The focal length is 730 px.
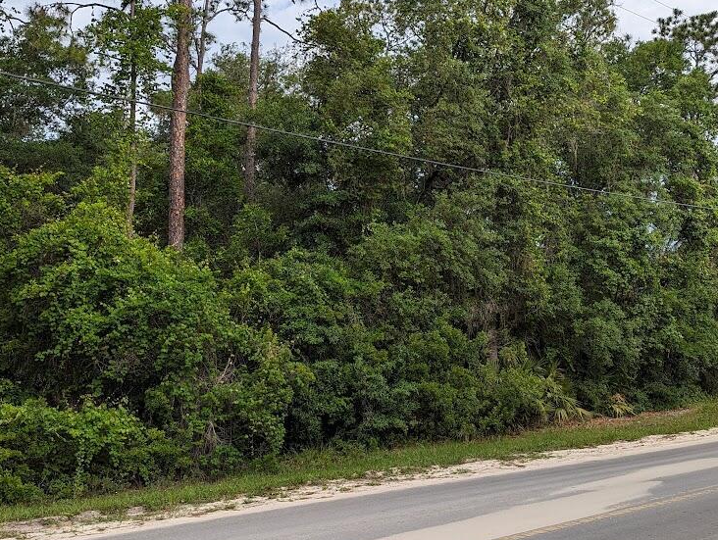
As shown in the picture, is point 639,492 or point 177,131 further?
point 177,131

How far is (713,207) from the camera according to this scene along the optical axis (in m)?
24.4

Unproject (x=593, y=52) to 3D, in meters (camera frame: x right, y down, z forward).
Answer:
(7.30, -6.76, 21.95)

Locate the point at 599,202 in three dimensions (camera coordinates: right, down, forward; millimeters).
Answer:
(7367, -2065, 21751)

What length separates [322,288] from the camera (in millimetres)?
15510

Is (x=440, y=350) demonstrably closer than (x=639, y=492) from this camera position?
No

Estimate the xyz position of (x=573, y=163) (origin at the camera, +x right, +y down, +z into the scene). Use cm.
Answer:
(678, -338, 2252)

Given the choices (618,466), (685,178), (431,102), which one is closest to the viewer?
(618,466)

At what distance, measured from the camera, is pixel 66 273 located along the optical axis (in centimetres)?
1244

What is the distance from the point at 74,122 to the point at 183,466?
791 inches

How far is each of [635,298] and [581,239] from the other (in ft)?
8.02

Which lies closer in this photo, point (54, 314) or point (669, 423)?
point (54, 314)

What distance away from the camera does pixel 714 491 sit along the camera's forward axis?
9.13 m

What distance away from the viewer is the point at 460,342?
16469mm

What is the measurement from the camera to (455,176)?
19.6 metres

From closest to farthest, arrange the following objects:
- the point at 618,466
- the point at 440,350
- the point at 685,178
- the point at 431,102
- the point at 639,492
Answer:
the point at 639,492
the point at 618,466
the point at 440,350
the point at 431,102
the point at 685,178

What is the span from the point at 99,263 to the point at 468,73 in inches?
425

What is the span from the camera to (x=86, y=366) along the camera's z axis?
42.1 ft

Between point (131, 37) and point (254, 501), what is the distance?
12.6 m

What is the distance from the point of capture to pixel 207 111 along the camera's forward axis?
23416mm

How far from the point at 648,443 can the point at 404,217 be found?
8.10m

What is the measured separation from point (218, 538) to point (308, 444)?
6.81m

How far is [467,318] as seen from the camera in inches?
695
